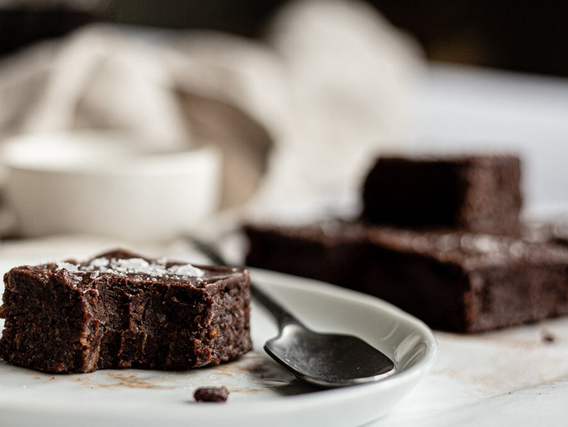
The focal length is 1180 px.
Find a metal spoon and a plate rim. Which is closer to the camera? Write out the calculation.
Metal spoon: at (313, 345), depth ≈ 32.0 cm
Plate rim: at (190, 411), depth ≈ 24.8 cm
Compare the depths: 24.8 < 32.0
Closer: plate rim
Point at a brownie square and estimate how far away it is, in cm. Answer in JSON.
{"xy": [124, 316], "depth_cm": 31.3}
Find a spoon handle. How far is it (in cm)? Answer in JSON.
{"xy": [254, 288], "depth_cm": 35.8}
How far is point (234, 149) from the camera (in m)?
0.570
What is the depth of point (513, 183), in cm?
45.9
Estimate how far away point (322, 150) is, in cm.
65.1
